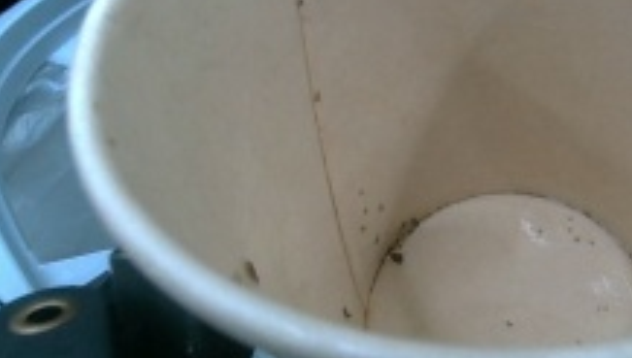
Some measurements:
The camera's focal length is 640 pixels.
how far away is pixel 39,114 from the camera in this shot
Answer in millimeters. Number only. 163
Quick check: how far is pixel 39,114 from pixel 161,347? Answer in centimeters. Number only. 10.6
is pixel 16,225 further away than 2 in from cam yes
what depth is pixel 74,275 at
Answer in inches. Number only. 4.9
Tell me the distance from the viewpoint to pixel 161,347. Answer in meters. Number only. 0.075
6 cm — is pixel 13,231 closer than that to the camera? no
